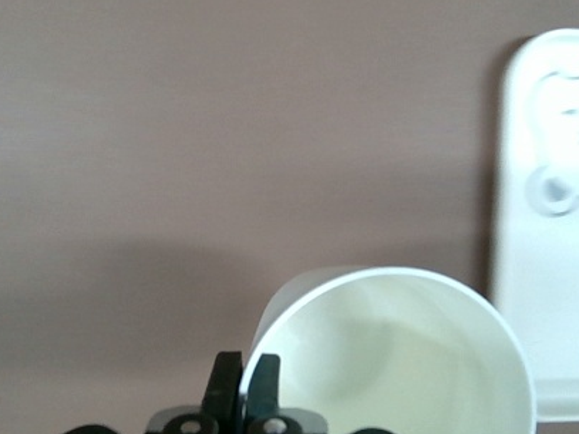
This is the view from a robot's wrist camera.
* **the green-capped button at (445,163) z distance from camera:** Not visible.
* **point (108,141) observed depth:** 29.0 centimeters.
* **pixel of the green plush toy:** Not in the image.
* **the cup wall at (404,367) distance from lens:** 21.7 centimeters.
